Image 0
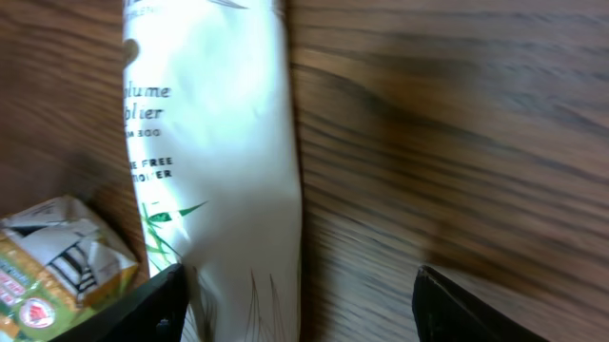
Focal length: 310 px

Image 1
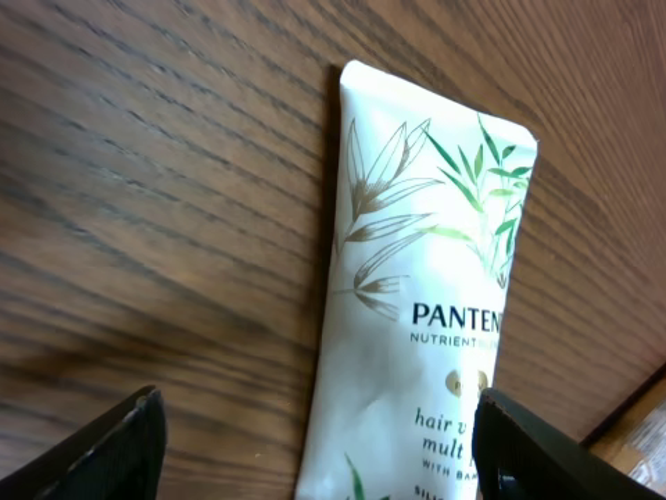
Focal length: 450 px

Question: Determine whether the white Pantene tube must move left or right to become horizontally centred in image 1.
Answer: left

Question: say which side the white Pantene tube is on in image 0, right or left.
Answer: left

